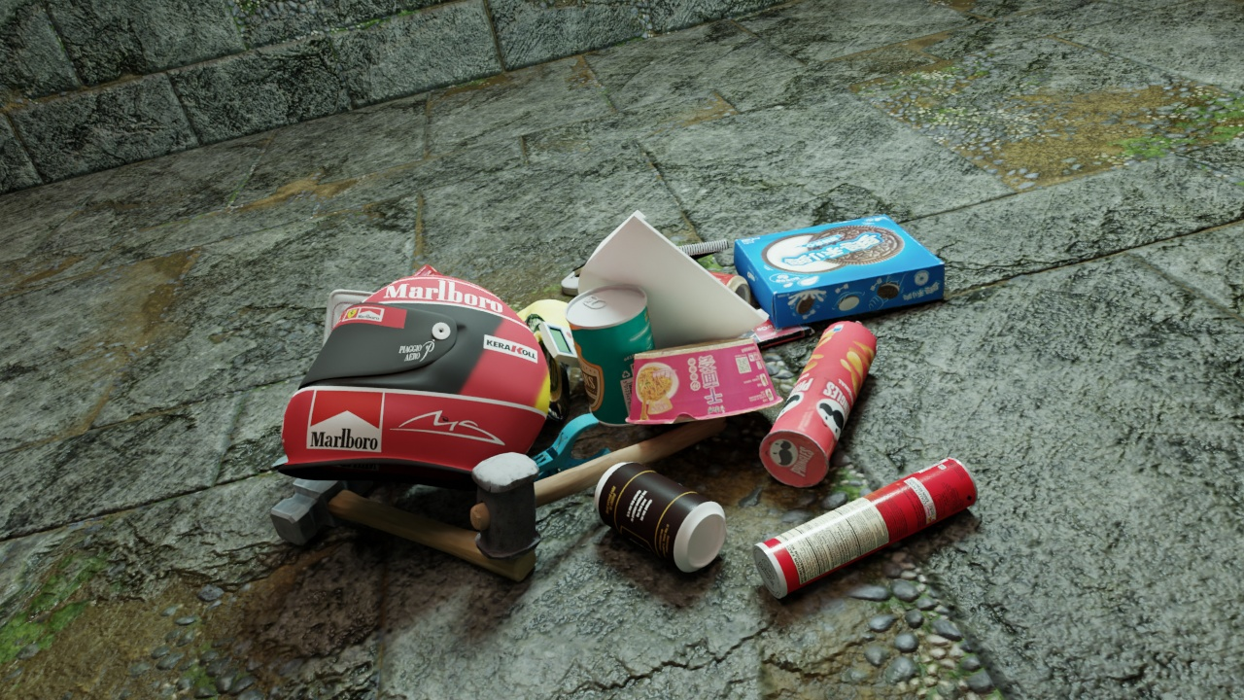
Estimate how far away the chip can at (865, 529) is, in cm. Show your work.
Edges: (760, 574), (968, 473)
Real span parallel to the image plane ~ 21.6 cm
Span in the image = sqrt((968 - 760)**2 + (574 - 473)**2) = 231 px
Focal length ~ 890 px
Depth = focal length * real span / span in the image = 890 * 21.6 / 231 = 83.2 cm
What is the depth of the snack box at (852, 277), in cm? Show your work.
Edges: (752, 293), (941, 260)
Real span parallel to the image plane ~ 26.9 cm
Span in the image = sqrt((941 - 752)**2 + (293 - 260)**2) = 192 px
Depth = focal length * real span / span in the image = 890 * 26.9 / 192 = 124.7 cm
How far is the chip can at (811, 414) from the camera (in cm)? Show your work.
Edges: (850, 321), (783, 483)
Real span parallel to the image plane ~ 19.7 cm
Span in the image = sqrt((850 - 783)**2 + (483 - 321)**2) = 175 px
Depth = focal length * real span / span in the image = 890 * 19.7 / 175 = 100.2 cm
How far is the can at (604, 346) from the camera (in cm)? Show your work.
Edges: (592, 290), (626, 423)
Real span parallel to the image plane ~ 16.8 cm
Span in the image = sqrt((626 - 592)**2 + (423 - 290)**2) = 137 px
Depth = focal length * real span / span in the image = 890 * 16.8 / 137 = 109.1 cm
